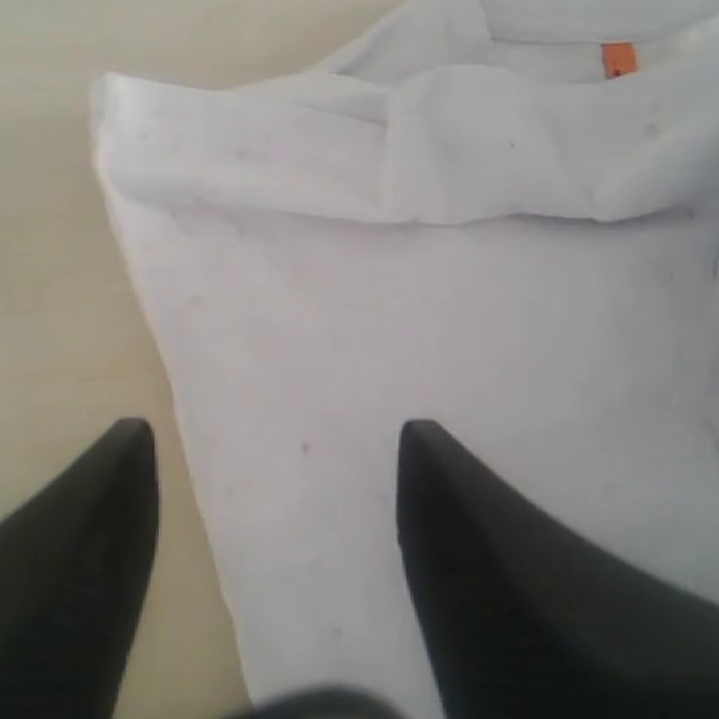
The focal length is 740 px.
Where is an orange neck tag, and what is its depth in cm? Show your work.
Pixel: (617, 62)
Opposite edges: (601, 60), (638, 60)
Apparent span = 638 − 601 = 37 px
Actual span ≈ 1.7 cm
Distance from the camera = focal length × actual span ÷ apparent span = 740 × 1.7 ÷ 37 = 34.0 cm
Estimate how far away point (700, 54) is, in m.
0.334
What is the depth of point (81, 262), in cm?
28.9
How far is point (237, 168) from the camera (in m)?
0.292
